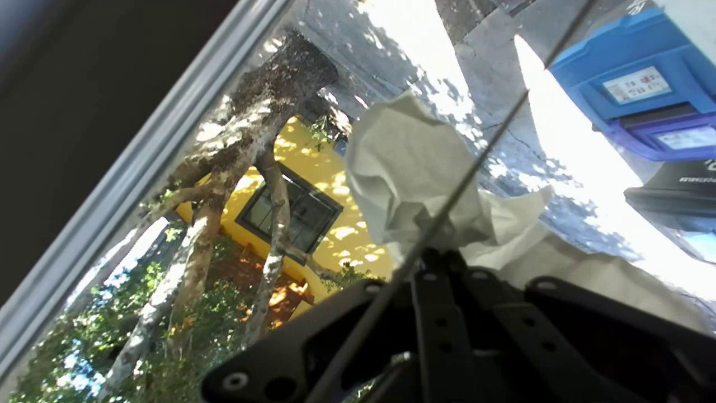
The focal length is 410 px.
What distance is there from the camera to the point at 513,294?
0.123 m

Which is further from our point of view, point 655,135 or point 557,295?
point 655,135

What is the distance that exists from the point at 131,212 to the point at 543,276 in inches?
5.52

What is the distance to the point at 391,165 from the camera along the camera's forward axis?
0.147 meters

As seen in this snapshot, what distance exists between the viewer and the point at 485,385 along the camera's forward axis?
8.3cm

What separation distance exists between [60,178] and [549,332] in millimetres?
145

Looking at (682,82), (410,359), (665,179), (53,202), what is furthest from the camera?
(665,179)

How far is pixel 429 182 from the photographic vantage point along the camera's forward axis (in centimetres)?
14.7

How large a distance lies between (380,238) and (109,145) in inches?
3.74

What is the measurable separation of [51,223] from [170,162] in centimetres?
4.0

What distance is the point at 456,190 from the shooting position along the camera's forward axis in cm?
14.5

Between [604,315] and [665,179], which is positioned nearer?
[604,315]

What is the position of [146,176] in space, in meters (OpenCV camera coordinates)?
(-0.074, -0.010, 0.142)

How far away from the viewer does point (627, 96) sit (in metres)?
1.336

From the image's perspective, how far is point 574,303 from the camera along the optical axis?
11.2cm

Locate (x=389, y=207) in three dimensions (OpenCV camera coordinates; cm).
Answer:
(1.0, 0.1, 14.7)

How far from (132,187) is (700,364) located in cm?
16.4

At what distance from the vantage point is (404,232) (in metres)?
0.148

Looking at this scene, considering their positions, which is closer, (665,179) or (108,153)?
(108,153)

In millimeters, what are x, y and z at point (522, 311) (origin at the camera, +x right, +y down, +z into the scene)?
(40, 27, 103)

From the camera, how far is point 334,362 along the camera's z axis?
0.101 metres

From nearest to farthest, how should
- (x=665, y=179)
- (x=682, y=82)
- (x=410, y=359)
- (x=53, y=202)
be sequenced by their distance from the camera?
(x=410, y=359) → (x=53, y=202) → (x=682, y=82) → (x=665, y=179)
